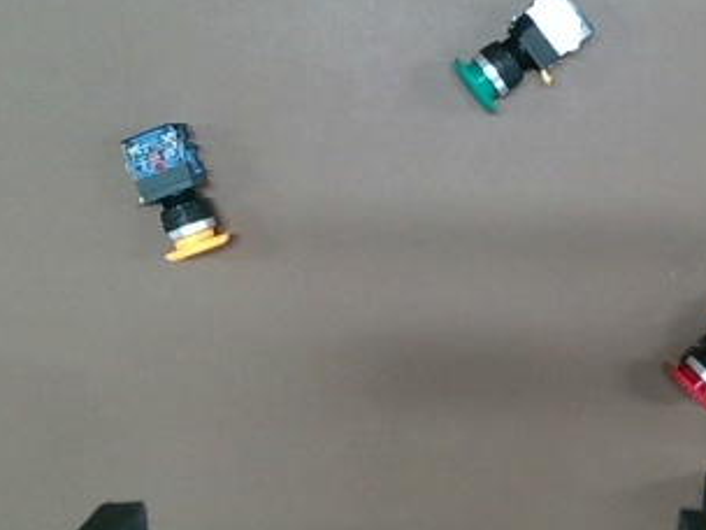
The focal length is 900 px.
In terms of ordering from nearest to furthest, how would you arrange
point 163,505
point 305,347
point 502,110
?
point 502,110
point 305,347
point 163,505

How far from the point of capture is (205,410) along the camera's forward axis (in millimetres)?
604

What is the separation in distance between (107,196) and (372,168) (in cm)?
16.6

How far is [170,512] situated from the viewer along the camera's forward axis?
62.3cm

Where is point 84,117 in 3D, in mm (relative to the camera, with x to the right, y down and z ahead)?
(-163, -91, 573)

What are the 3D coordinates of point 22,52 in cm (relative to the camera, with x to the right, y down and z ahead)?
(-20.0, -13.0, 57.0)

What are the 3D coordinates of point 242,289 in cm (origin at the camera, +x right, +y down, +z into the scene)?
(-6.7, 1.4, 58.2)

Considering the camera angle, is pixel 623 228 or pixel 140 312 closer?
pixel 623 228

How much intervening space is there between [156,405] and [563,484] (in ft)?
0.88

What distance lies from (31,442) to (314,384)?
0.627 ft

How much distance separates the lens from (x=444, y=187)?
54.9 centimetres

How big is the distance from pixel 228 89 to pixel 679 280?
0.30m

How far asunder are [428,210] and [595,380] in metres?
0.15

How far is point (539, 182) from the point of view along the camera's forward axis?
0.54 m

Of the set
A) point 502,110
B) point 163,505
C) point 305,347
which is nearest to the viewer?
point 502,110

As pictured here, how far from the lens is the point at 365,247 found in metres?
0.56

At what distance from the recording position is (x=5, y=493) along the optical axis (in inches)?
25.06

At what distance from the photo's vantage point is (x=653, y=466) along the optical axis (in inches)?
22.33

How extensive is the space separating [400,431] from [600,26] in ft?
0.93

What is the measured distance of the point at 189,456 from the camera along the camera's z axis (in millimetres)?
612

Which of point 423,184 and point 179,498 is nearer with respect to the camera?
point 423,184

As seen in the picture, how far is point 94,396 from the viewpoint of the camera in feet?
2.01

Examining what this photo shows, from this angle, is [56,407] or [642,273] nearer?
[642,273]
